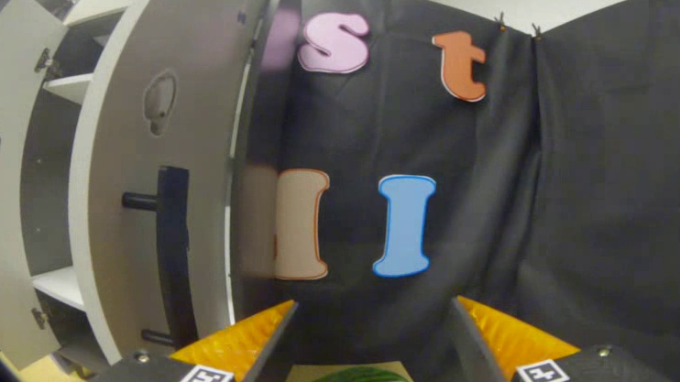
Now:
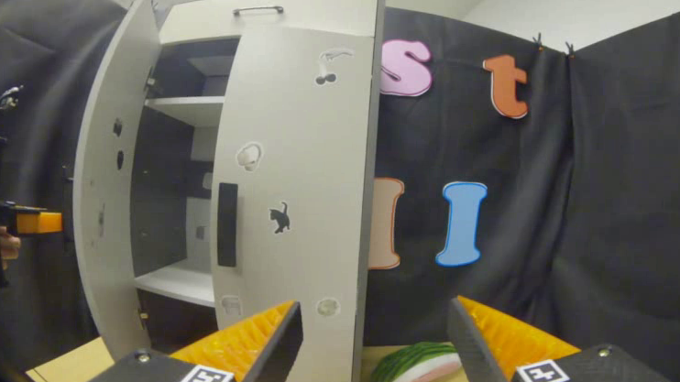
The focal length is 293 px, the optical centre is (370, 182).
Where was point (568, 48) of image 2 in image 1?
[535, 29]
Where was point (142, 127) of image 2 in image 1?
[35, 112]
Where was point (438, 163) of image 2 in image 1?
[373, 153]
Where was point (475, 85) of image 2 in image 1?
[421, 63]
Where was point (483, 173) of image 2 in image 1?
[430, 165]
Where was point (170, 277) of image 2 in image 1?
[62, 277]
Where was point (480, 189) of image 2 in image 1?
[427, 184]
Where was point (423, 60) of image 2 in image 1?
[360, 34]
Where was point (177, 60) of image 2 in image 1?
[83, 40]
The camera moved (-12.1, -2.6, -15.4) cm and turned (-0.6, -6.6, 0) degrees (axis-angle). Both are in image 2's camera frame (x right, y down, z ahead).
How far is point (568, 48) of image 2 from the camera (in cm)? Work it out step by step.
Same point in image 1: (535, 29)
Lens distortion: too large to triangulate
Depth ~ 98.3 cm
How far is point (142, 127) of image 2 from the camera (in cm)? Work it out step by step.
Same point in image 1: (35, 112)
Lens distortion: too large to triangulate
Depth ~ 48.8 cm
